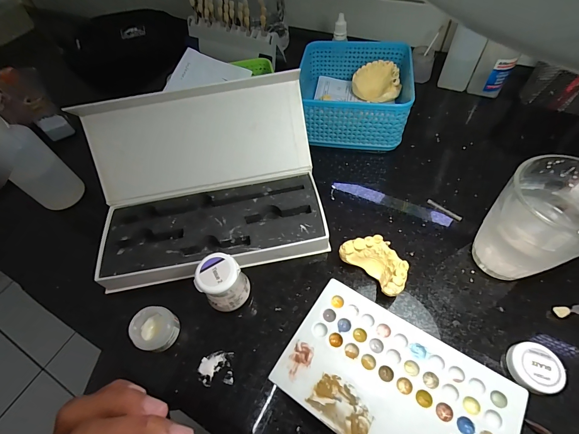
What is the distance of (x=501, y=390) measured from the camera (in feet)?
0.653

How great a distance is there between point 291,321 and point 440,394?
118mm

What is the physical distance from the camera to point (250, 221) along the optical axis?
0.284 m

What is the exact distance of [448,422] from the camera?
192mm

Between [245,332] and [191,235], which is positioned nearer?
[245,332]

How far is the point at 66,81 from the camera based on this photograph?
2.076ft

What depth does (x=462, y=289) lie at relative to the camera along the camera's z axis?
9.84 inches

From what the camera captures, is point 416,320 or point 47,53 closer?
point 416,320

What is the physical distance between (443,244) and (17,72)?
759mm

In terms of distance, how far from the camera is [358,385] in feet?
0.679

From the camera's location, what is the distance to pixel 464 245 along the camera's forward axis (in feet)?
0.892

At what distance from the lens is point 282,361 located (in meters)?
0.219

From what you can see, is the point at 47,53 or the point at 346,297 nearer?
the point at 346,297

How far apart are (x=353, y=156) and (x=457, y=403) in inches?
10.03

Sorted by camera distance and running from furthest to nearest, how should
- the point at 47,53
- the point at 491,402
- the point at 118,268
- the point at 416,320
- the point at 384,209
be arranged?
the point at 47,53
the point at 384,209
the point at 118,268
the point at 416,320
the point at 491,402

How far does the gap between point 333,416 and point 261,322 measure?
87mm

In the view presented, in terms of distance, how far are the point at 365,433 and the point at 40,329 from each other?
4.497 feet

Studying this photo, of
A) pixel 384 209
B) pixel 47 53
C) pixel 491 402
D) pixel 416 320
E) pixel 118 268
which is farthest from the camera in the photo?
pixel 47 53

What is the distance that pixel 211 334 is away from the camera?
24.3 centimetres

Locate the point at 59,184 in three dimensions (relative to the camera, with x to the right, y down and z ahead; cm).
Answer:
(-27.0, -3.8, 34.0)

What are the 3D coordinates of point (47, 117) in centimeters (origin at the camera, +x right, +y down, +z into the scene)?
(-41.9, -17.2, 50.1)

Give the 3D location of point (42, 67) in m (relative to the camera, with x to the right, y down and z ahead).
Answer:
(-0.482, -0.292, 0.564)

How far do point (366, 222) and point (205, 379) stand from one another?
0.202 m
